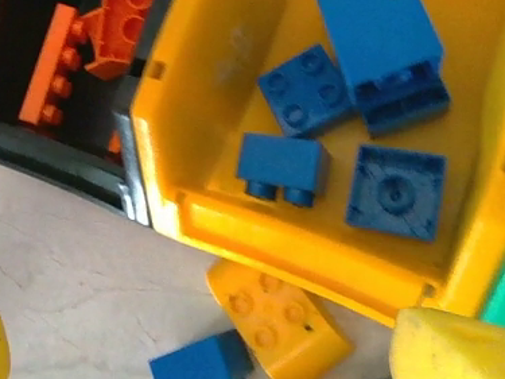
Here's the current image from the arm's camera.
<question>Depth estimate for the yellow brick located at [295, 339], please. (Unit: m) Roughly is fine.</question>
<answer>roughly 0.20 m</answer>
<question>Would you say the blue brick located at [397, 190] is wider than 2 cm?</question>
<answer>yes</answer>
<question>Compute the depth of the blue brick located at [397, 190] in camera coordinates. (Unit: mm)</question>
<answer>roughly 196 mm</answer>
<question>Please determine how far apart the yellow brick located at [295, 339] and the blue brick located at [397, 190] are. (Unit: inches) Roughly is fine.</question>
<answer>roughly 3 in</answer>
